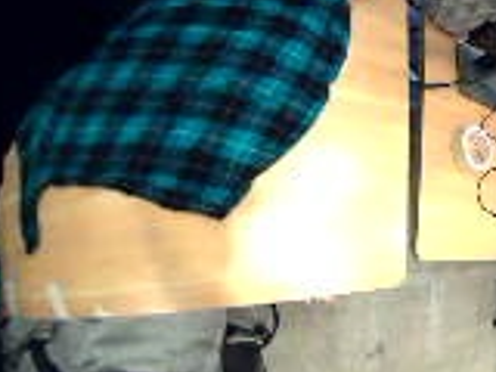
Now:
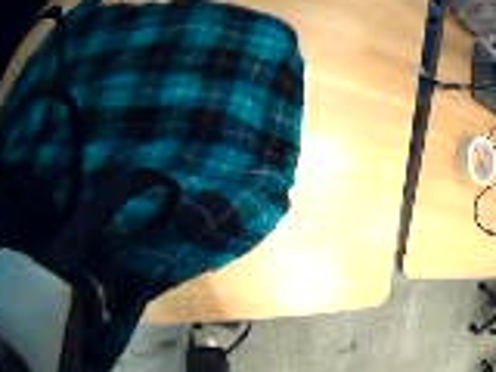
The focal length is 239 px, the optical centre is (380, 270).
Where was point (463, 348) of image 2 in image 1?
[490, 345]
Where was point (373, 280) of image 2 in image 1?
[388, 263]
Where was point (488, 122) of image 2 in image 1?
[478, 113]
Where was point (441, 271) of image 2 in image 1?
[454, 253]
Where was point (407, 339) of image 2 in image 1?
[432, 339]
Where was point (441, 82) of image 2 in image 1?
[430, 83]
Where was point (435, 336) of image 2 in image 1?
[460, 335]
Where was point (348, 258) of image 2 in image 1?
[365, 242]
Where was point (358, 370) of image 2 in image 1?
out of view
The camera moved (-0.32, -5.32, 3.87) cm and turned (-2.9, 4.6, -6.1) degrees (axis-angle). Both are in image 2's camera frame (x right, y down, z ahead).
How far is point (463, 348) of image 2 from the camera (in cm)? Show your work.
Same point in image 1: (490, 345)
Lens distortion: too large to triangulate
Estimated depth ≈ 218.8 cm
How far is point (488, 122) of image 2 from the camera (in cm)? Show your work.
Same point in image 1: (478, 113)
Lens distortion: too large to triangulate
Estimated depth ≈ 50.2 cm
